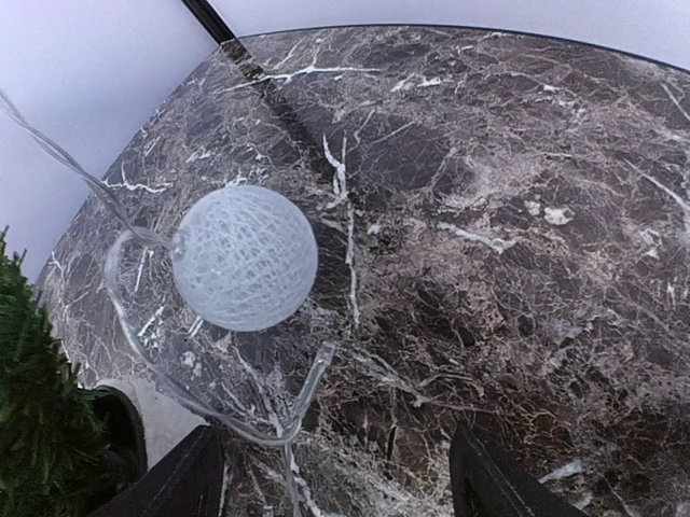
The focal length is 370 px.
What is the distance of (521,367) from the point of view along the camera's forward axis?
5.92 inches

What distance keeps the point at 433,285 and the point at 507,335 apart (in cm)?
4.8

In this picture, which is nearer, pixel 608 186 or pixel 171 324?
pixel 608 186

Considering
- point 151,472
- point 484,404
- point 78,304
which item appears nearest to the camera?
point 151,472

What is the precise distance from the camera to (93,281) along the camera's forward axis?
1.271ft

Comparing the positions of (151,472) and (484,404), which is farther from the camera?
(484,404)

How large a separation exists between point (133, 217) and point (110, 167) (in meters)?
0.248

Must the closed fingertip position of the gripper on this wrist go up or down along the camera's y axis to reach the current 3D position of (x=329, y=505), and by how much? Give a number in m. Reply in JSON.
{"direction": "down", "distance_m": 0.072}

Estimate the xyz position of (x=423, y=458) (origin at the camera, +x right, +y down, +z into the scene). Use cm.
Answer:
(4.1, 9.2, 15.1)

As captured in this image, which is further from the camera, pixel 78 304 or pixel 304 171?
pixel 78 304

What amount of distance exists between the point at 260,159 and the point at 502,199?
21.6 centimetres

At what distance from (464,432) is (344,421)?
0.099m

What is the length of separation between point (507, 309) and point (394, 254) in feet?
0.239

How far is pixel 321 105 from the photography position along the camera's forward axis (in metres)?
0.322

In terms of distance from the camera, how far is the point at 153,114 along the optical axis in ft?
1.888

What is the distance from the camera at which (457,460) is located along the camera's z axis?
0.303 feet

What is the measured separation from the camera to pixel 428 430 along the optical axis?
0.157 metres

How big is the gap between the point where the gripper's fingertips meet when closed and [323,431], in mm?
94

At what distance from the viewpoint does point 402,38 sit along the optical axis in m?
0.323

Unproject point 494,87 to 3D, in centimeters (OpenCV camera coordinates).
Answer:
(11.8, -12.7, 23.7)

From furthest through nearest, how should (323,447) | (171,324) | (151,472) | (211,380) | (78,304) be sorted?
(78,304)
(171,324)
(211,380)
(323,447)
(151,472)

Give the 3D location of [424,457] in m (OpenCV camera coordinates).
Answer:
(0.041, 0.092, 0.151)

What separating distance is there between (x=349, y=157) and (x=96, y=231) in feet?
1.311

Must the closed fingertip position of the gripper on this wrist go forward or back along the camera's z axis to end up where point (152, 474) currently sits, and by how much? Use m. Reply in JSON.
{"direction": "back", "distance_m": 0.028}

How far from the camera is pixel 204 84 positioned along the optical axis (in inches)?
20.29

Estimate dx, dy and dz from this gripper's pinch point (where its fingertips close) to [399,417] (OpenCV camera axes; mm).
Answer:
(31, 25, 72)

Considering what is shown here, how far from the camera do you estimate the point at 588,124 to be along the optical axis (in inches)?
7.37
